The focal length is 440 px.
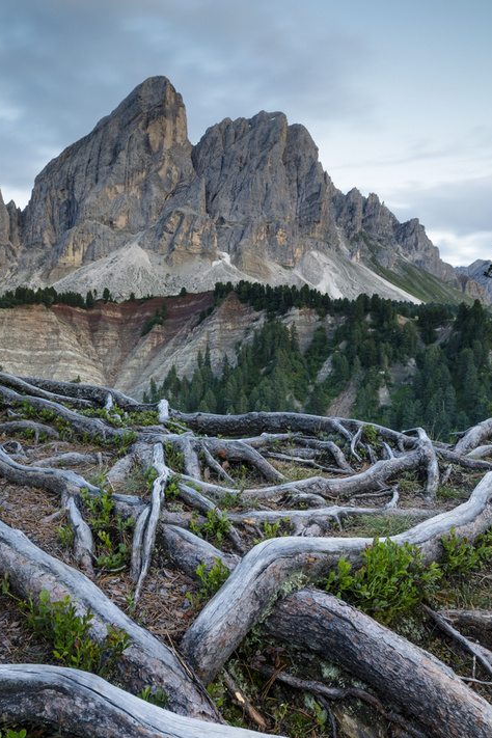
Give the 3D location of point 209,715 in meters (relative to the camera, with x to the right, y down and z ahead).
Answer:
(-0.26, 2.42, 2.74)

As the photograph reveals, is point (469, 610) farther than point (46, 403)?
No

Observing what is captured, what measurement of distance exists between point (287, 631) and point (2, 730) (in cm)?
221

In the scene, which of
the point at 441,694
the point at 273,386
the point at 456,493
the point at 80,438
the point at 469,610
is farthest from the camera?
the point at 273,386

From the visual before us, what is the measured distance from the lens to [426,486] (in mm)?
8125

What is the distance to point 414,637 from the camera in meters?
3.97

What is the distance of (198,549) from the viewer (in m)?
4.69

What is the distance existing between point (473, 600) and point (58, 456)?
21.9 ft

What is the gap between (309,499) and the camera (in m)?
6.69

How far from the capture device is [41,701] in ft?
8.09

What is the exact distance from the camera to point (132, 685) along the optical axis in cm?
285

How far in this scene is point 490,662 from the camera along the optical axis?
3.79 meters

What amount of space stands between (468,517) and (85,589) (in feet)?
15.4

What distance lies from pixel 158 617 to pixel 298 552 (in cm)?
146

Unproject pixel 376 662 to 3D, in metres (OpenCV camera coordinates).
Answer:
(1.03, 2.35, 3.27)

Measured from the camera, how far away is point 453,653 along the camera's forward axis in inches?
155

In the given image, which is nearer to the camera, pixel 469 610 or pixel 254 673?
pixel 254 673

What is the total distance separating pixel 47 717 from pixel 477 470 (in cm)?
886

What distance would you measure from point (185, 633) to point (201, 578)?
627mm

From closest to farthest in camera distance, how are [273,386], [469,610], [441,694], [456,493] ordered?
[441,694], [469,610], [456,493], [273,386]

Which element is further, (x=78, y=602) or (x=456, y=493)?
(x=456, y=493)

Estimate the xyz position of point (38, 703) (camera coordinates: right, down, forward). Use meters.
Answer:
(-1.33, 2.15, 2.46)

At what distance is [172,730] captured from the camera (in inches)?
92.0
